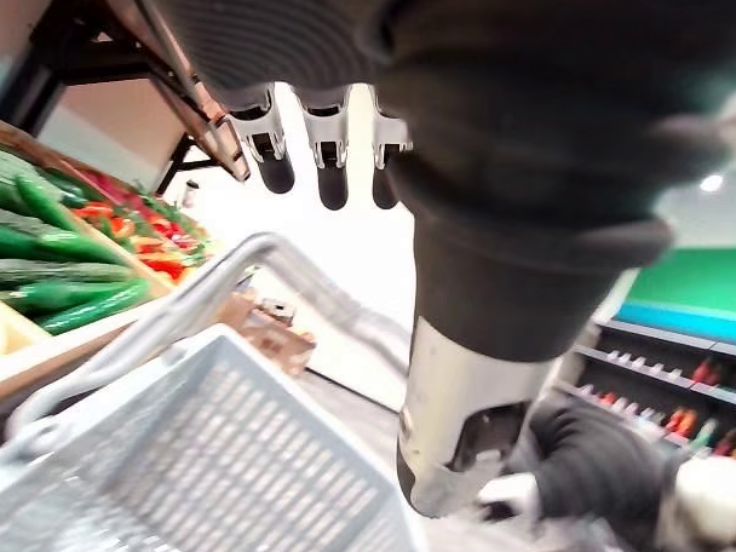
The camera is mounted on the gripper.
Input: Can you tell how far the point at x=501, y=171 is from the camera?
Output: 55mm, roughly.
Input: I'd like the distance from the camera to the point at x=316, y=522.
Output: It's about 345mm away.
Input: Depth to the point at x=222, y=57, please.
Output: Approximately 83mm.
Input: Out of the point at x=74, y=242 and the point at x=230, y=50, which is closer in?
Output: The point at x=230, y=50 is closer to the camera.
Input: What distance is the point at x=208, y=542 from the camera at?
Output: Estimated at 339mm.
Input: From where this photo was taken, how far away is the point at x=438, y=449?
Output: Approximately 93mm.
